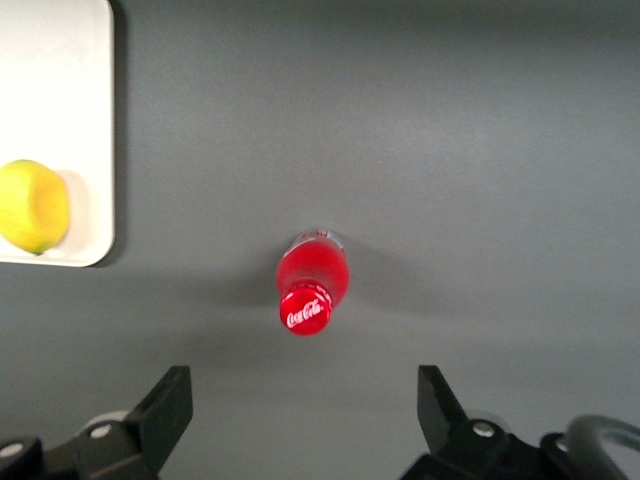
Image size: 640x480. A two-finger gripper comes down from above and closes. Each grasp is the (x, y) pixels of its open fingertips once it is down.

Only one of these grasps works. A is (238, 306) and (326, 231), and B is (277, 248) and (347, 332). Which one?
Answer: B

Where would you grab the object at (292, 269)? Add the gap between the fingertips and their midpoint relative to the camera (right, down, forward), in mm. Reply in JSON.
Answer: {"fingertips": [[268, 276], [349, 290]], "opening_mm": 48, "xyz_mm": [-9, 25, 227]}

